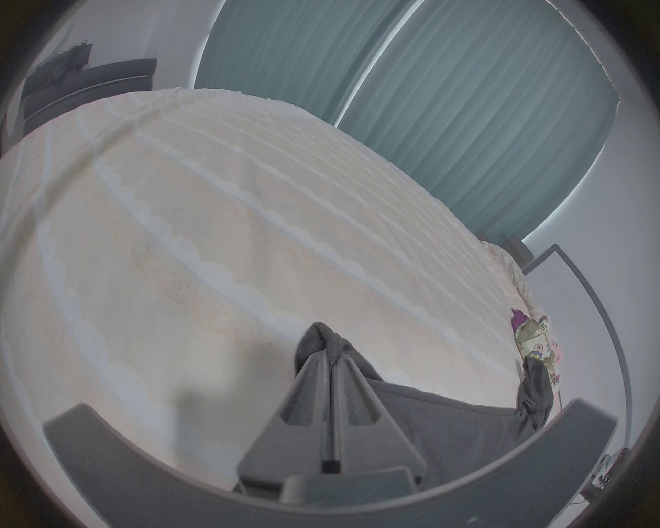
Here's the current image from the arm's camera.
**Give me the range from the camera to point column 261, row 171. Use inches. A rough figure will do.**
~8 in

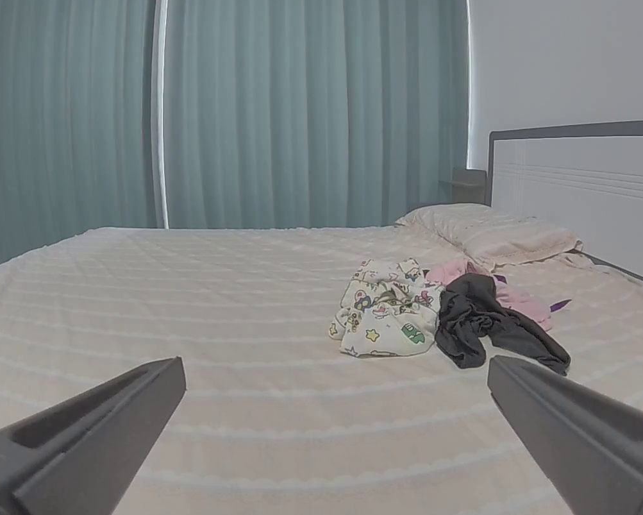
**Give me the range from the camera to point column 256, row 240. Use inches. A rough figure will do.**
~53 in

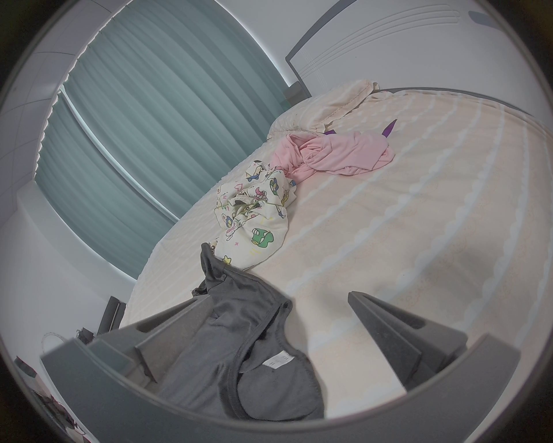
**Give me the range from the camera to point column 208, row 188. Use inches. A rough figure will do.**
~58 in

